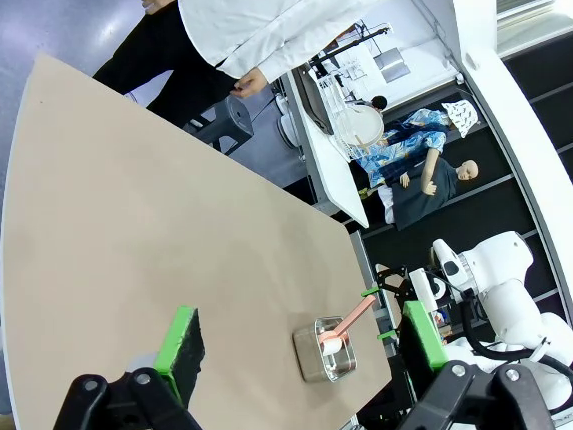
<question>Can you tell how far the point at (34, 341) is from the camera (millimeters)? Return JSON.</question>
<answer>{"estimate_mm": 256}</answer>
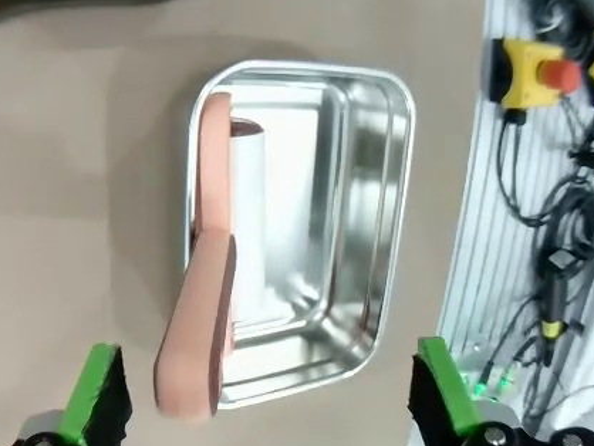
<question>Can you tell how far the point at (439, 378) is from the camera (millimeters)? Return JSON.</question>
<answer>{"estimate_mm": 117}</answer>
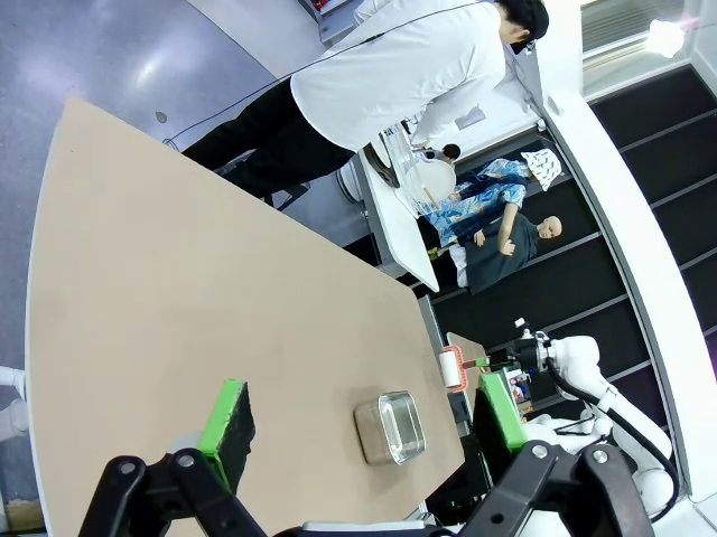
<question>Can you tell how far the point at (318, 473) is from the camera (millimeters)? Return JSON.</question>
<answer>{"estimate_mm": 516}</answer>
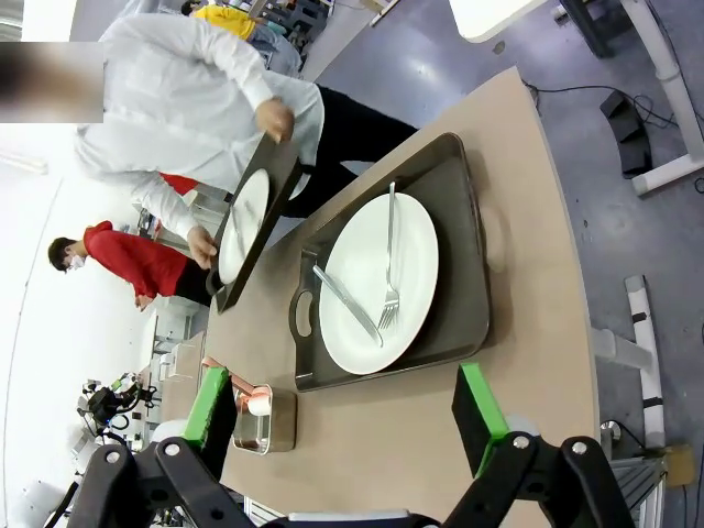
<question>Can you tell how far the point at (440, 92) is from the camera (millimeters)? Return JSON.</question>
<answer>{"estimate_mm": 1892}</answer>
